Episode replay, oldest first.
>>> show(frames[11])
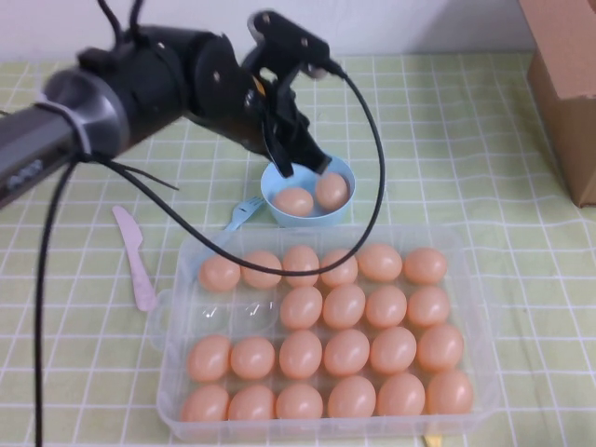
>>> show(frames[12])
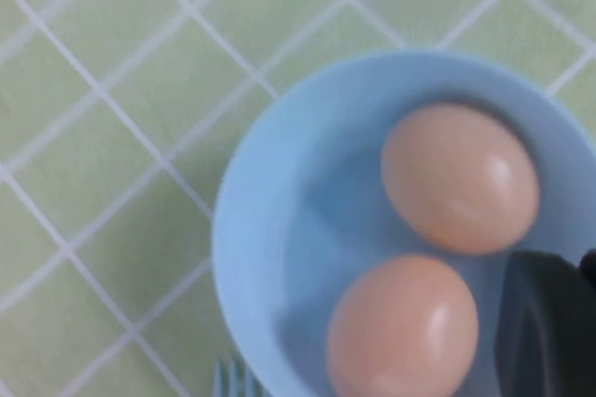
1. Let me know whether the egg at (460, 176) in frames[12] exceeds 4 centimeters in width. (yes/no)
yes
